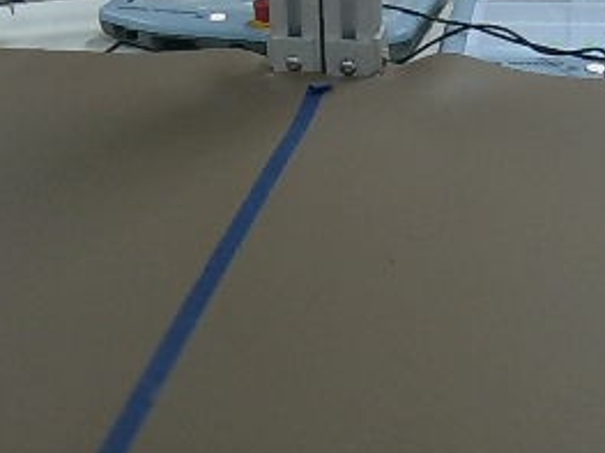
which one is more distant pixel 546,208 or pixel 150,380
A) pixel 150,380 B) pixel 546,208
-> B) pixel 546,208
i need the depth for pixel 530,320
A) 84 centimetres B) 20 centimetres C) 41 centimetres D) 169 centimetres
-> C) 41 centimetres
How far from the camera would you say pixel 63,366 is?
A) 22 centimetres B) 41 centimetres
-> B) 41 centimetres
